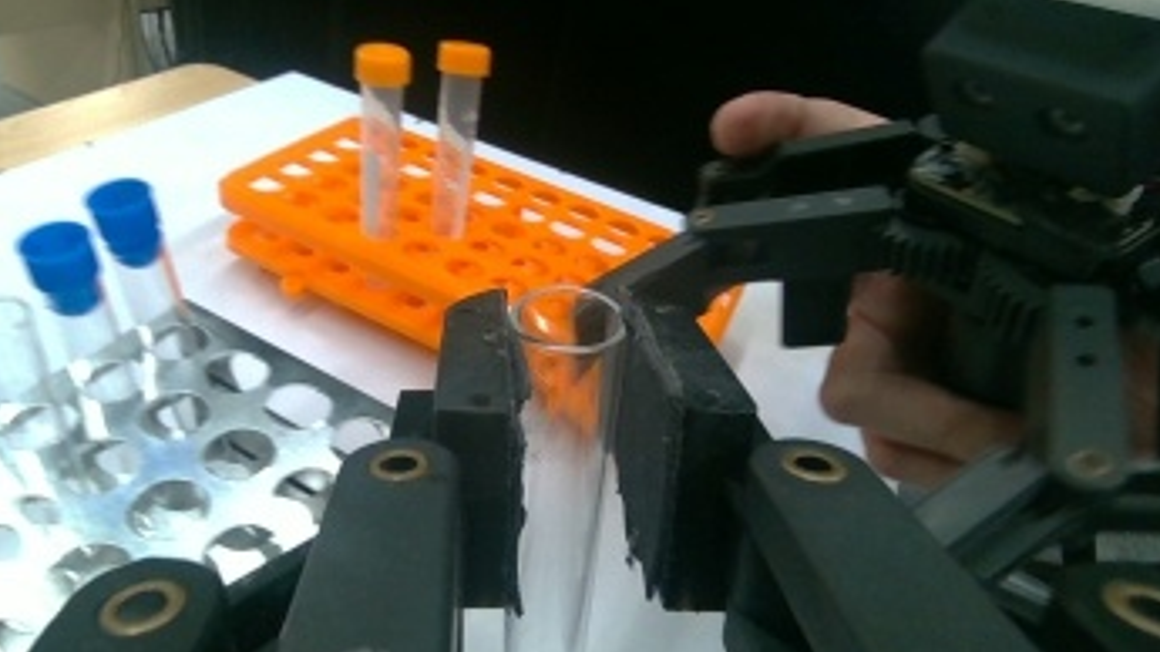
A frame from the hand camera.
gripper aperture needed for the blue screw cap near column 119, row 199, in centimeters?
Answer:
1.4 centimeters
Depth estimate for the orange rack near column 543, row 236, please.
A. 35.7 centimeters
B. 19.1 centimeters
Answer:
A
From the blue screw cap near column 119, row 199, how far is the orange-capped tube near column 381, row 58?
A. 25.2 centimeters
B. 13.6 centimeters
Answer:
B
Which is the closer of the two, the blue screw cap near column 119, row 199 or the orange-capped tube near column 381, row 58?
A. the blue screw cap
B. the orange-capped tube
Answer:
A
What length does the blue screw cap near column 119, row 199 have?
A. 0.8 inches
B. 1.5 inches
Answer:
A
